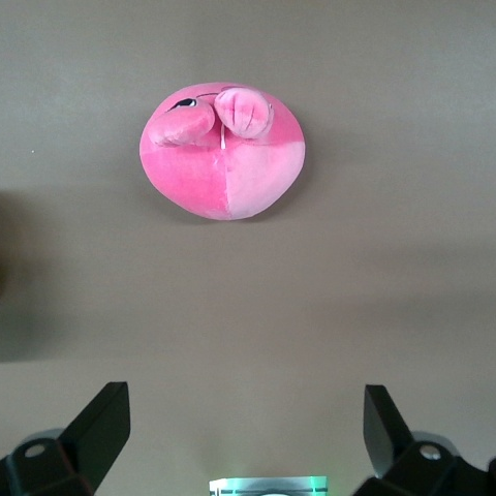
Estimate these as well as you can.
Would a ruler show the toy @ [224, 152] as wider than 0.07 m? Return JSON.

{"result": true}

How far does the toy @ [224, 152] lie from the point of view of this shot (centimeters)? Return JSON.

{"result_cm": 39}

